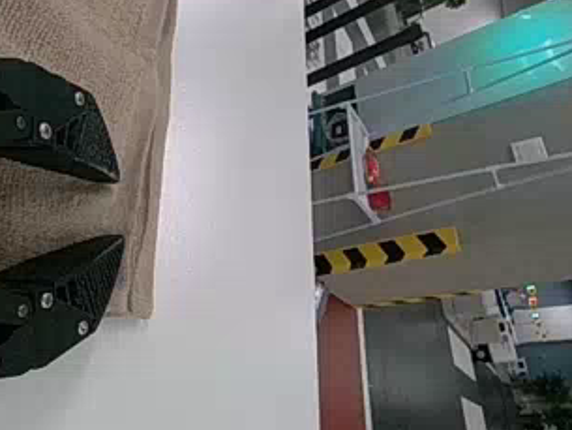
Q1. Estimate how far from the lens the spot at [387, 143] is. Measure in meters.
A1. 2.309 meters.

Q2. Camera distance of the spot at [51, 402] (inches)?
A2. 6.1 inches.

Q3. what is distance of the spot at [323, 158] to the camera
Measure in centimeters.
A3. 245.2 centimeters.

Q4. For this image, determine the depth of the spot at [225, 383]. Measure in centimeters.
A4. 25.0 centimeters.

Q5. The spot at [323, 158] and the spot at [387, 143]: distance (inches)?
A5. 14.8 inches.

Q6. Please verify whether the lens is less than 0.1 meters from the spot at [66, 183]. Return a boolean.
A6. False

